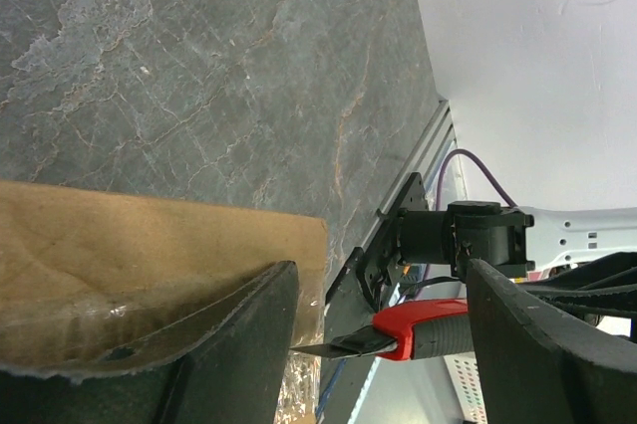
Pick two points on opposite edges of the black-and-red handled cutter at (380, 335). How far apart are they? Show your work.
Real size: about 1.8 cm
Opposite edges: (378, 312), (383, 358)
Size in pixels = sqrt((383 - 378)^2 + (358 - 312)^2) = 46 px
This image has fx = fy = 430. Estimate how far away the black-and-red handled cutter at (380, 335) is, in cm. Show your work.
Depth = focal length * real size / size in pixels = 430 * 1.8 / 46 = 16.8 cm
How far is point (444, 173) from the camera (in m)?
0.702
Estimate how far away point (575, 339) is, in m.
0.078
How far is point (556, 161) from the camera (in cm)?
72.3
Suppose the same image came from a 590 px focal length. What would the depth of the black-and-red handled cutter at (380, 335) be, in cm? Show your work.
Depth = focal length * real size / size in pixels = 590 * 1.8 / 46 = 23.1 cm
